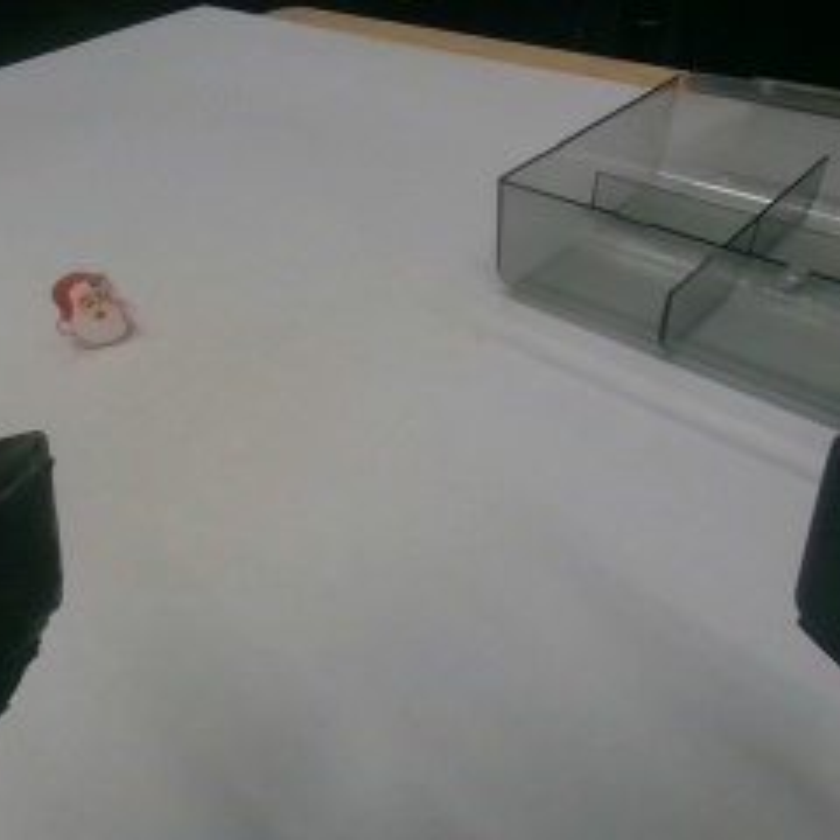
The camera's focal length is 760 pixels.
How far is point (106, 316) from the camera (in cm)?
26.0
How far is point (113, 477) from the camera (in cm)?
21.7
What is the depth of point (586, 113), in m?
0.40
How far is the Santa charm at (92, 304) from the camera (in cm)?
26.1
